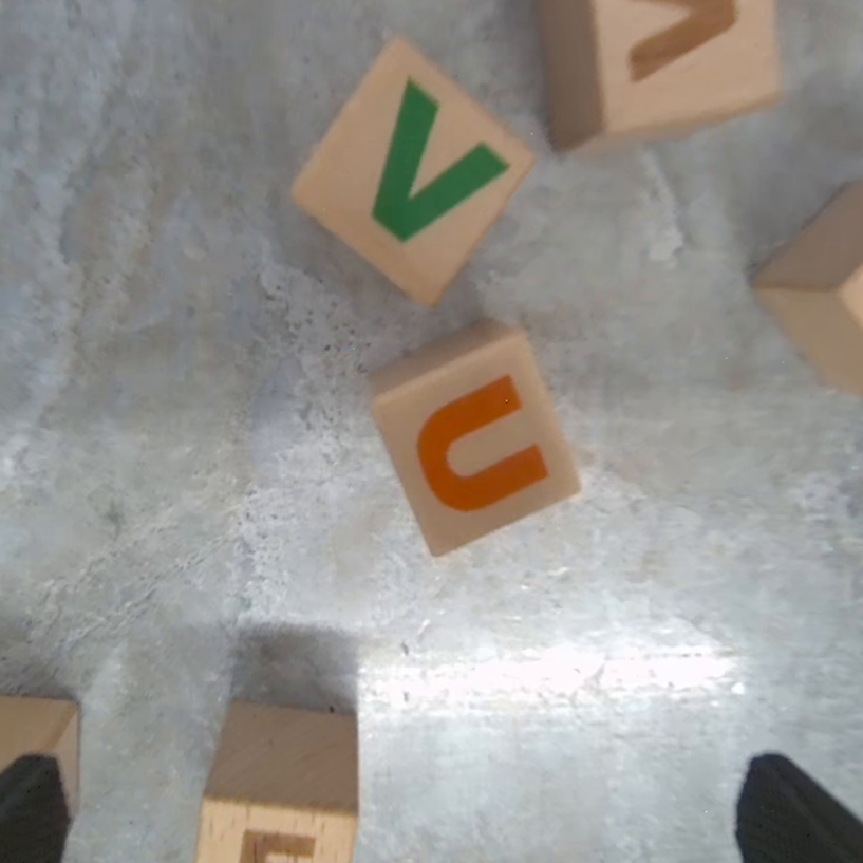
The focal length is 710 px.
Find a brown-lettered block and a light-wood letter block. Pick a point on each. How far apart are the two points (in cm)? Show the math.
Brown-lettered block: pixel (276, 846), depth ≈ 13.4 cm
Light-wood letter block: pixel (466, 418), depth ≈ 12.2 cm
Offset across the image ≈ 8.4 cm
Depth offset = 13.4 - 12.2 = 1.2 cm
Total distance = sqrt(offset across the image^2 + depth offset^2) = sqrt(8.4^2 + 1.2^2) = 8.5 cm
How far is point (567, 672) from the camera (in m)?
0.164
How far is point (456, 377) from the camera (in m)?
0.121
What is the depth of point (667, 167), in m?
0.147
